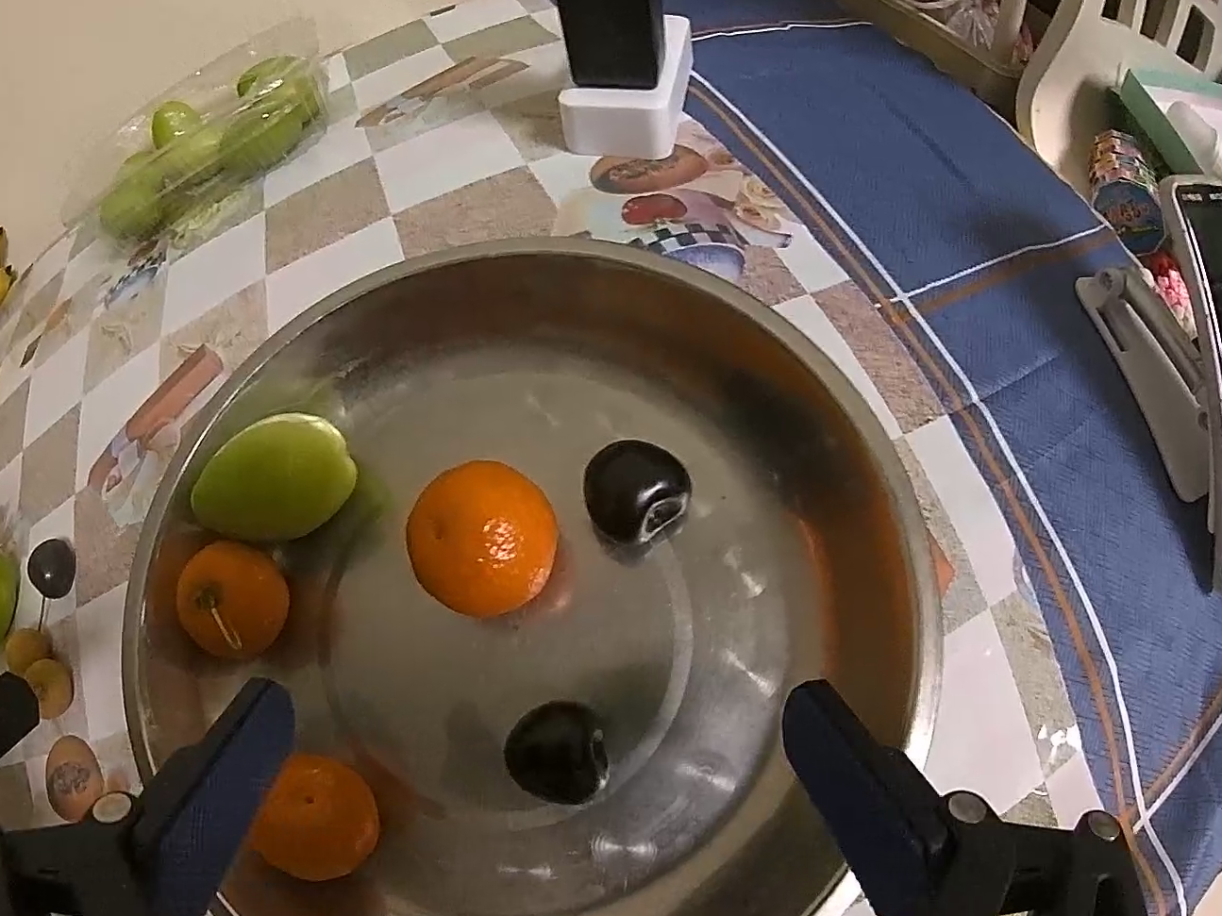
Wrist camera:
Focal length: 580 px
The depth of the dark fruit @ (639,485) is 147 millimetres.
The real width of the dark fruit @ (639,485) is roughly 28 millimetres.
